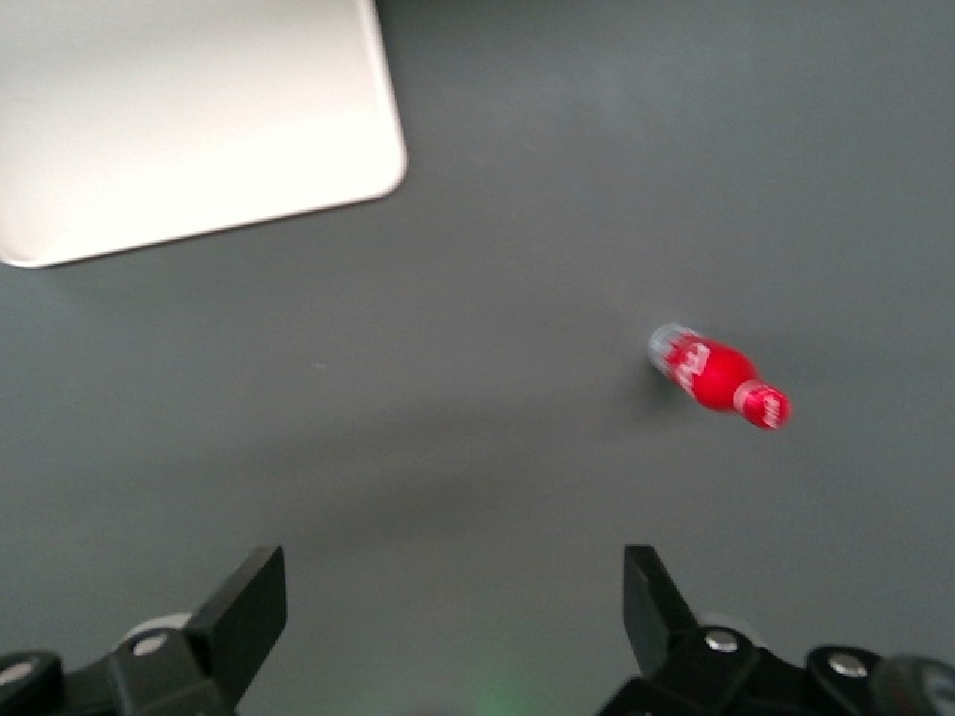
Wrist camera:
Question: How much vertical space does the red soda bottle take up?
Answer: It's 17.9cm tall.

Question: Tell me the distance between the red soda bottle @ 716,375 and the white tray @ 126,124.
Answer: About 53.6cm apart.

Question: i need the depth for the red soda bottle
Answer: I'd say 43.4cm.

